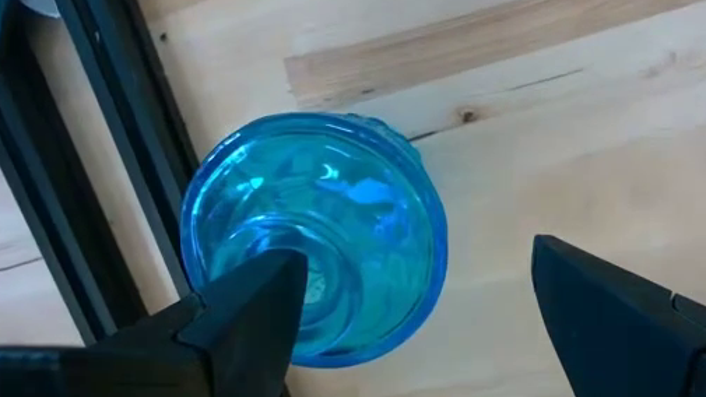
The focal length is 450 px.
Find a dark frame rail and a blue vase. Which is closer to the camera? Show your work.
Dark frame rail: at (127, 113), depth: about 18.2 cm
Blue vase: at (315, 239), depth: about 11.4 cm
Comparison: 11.4 < 18.2
Closer: blue vase
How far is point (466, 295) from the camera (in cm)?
19.5
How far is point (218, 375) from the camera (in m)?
0.060
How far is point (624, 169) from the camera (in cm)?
17.5
